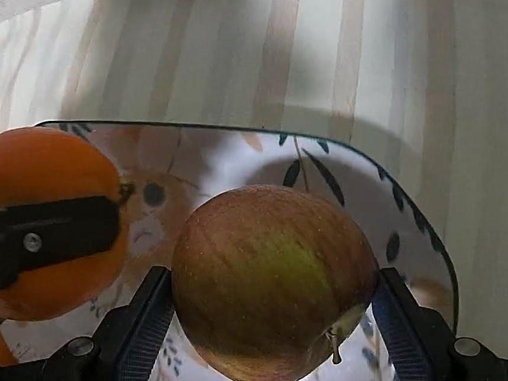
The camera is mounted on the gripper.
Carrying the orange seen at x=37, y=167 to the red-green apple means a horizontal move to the right in the frame.
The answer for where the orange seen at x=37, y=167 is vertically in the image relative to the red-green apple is up.
